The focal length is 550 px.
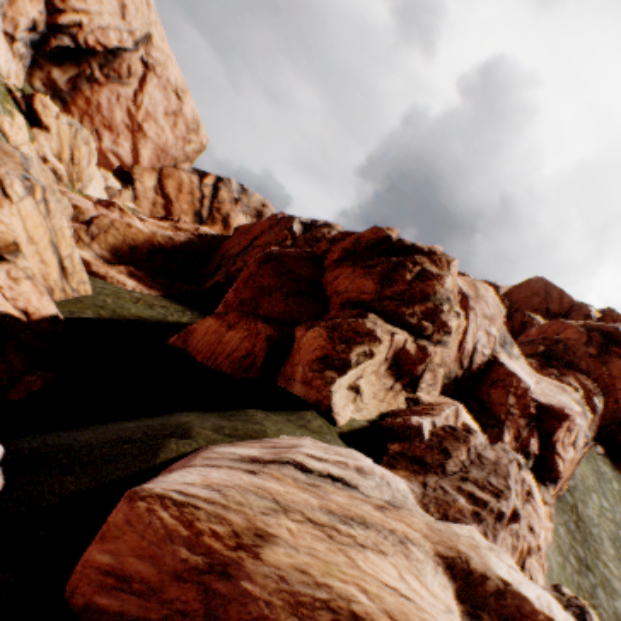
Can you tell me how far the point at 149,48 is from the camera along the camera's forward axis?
2675 inches

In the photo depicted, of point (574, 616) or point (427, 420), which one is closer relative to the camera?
point (574, 616)

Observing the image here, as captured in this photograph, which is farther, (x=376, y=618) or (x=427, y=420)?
(x=427, y=420)

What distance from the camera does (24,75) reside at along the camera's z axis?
58.5 m

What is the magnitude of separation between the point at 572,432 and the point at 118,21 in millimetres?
60926

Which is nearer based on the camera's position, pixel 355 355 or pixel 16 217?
pixel 355 355

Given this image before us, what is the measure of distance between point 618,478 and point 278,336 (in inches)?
1517

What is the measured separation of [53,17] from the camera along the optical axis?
5873 cm

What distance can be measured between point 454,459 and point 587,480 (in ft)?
107

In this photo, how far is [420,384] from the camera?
20.0m

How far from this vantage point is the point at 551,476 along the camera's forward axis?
3010 centimetres

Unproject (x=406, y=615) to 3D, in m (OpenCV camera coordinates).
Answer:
(1.02, 3.24, 5.41)

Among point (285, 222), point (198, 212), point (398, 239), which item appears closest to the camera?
point (398, 239)

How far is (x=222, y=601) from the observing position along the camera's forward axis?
5.24 meters

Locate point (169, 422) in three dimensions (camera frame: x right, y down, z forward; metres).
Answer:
(-3.53, 2.85, 13.26)

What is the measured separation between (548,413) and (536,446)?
1.94 m

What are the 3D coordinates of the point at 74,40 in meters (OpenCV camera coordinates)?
(-24.76, -27.52, 60.69)

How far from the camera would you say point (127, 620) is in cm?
524

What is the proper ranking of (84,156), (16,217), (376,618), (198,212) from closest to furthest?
(376,618) → (16,217) → (84,156) → (198,212)

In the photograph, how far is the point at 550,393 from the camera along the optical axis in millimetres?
31601

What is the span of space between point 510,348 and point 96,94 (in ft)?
182

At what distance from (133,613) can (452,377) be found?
975 inches

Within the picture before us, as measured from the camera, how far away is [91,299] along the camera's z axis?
32.0 meters
